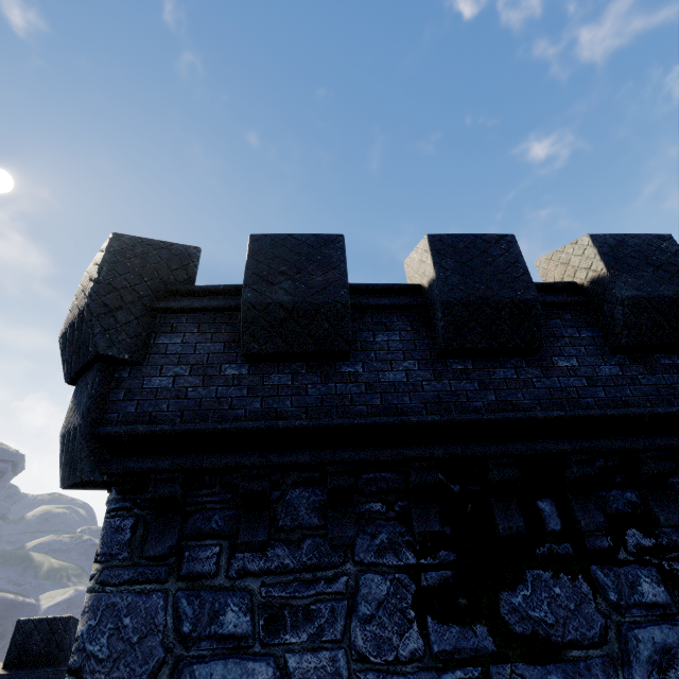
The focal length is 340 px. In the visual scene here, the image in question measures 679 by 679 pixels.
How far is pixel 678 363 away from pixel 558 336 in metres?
1.65

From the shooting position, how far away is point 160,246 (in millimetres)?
5133

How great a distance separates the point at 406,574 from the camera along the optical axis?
3.85 metres

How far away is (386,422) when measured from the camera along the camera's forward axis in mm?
4098

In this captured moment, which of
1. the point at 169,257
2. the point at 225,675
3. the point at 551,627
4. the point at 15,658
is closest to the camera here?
the point at 225,675

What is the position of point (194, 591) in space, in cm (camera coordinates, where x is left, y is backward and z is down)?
(157, -369, 274)

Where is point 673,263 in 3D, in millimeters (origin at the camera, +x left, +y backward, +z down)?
(-4833, -4918, -1099)

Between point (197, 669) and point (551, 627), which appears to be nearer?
point (197, 669)

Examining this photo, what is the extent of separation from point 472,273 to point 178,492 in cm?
458

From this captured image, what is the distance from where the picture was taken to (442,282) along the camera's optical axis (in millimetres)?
4551

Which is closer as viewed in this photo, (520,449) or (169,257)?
(520,449)

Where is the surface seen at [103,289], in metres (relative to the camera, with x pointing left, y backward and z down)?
(2.99, -4.30, -0.64)

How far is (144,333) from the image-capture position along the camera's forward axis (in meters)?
4.50

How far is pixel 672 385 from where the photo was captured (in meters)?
4.58

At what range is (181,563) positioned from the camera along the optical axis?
379 cm

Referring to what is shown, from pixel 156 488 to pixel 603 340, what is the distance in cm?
616

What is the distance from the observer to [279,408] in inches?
164

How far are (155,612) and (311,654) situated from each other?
1694mm

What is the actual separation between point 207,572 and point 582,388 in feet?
16.8

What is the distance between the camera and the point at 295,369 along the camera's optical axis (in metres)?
4.43

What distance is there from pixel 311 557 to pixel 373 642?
3.34 ft

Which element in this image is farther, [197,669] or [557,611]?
[557,611]

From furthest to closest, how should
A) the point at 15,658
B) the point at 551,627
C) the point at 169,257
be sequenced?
the point at 15,658 > the point at 169,257 > the point at 551,627
